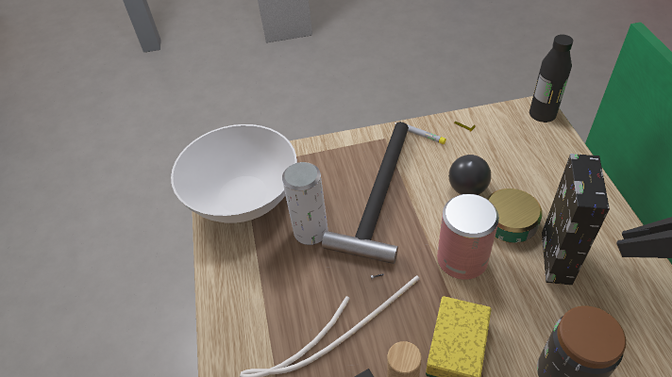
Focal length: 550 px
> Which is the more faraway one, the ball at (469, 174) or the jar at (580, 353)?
The ball.
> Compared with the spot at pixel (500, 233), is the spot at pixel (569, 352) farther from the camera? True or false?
False.
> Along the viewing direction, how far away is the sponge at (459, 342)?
682 mm.
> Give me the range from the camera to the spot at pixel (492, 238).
720 mm.
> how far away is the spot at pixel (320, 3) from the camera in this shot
2608 mm.
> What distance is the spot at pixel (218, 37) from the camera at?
2472 mm.
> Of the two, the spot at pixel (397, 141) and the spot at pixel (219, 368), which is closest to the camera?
The spot at pixel (219, 368).
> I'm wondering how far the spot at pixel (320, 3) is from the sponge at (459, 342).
2213 mm.
